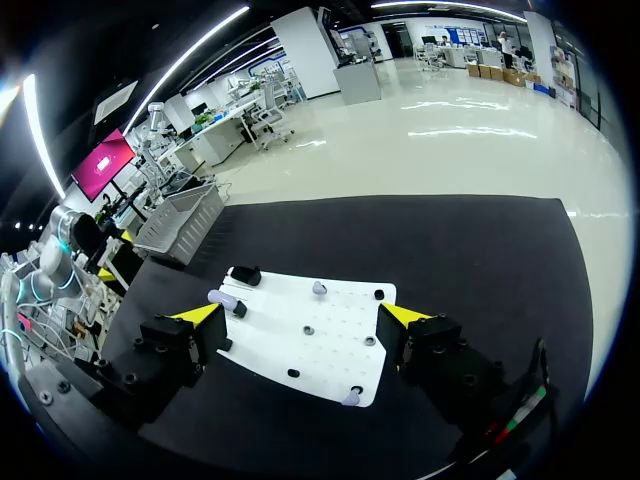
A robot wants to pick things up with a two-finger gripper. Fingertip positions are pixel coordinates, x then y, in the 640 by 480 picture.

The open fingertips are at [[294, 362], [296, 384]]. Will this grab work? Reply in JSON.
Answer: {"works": true}

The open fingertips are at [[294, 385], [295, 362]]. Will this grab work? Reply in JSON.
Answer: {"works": true}

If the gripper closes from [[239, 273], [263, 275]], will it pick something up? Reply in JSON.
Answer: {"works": false, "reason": "too_narrow"}

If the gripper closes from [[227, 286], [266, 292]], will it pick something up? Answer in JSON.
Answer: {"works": false, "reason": "slips"}

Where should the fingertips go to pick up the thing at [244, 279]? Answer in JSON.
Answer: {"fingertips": [[234, 289], [246, 265]]}

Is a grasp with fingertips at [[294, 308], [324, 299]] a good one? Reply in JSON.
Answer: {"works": false, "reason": "finger_hits_object"}

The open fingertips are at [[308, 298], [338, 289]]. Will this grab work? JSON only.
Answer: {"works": true}

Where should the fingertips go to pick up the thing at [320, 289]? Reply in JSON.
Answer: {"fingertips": [[311, 302], [334, 285]]}

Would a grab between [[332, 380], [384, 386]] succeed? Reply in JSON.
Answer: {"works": false, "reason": "slips"}

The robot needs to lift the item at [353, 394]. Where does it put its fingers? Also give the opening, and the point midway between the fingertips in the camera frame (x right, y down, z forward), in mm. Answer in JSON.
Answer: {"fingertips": [[352, 408], [354, 383]], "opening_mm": 31, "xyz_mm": [49, 175, 174]}

